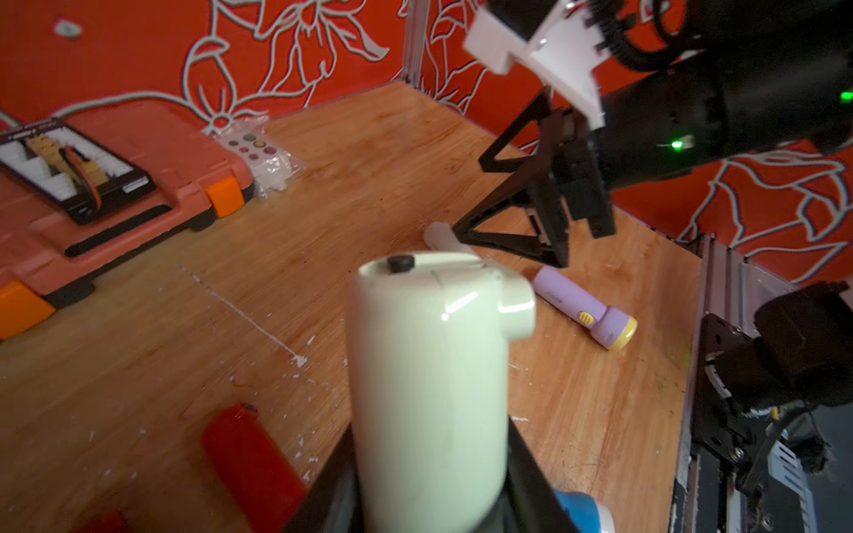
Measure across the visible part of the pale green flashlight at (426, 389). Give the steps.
Real span ≈ 3.4 cm
Opposite edges: (350, 389), (508, 389)
Span in pixels = 508 - 350 = 158 px
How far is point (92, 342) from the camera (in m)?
0.27
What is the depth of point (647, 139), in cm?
17.2
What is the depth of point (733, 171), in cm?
51.1
